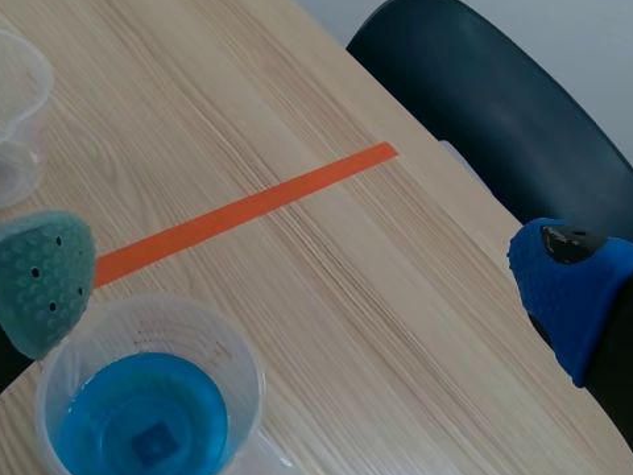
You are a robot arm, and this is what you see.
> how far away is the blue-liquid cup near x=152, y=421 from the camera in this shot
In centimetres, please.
Maybe 28.9 centimetres.
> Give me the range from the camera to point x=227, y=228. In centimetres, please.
39.7 centimetres or so.
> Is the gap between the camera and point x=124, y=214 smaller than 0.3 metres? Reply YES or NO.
NO.
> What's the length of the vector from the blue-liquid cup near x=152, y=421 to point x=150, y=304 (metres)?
Estimated: 0.073 metres.
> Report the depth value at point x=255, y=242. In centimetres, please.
It's 39.8 centimetres away.
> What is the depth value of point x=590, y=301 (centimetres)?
The depth is 8.9 centimetres.
